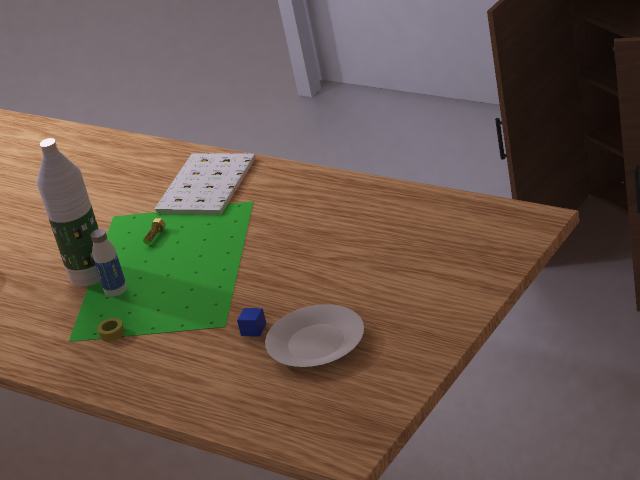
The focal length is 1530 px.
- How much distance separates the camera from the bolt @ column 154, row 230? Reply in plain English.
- Estimated at 3.2 metres.
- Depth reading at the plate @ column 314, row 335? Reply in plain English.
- 2.8 metres.
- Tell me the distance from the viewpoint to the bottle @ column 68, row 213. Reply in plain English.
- It's roughly 3.0 metres from the lens.
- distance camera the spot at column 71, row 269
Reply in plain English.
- Looks like 3.0 metres.
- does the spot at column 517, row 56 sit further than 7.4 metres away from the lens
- no
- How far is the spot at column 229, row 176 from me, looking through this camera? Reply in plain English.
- Maybe 3.3 metres.
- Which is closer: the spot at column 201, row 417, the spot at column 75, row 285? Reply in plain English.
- The spot at column 201, row 417 is in front.
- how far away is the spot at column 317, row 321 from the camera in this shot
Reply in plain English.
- 2.8 metres from the camera.
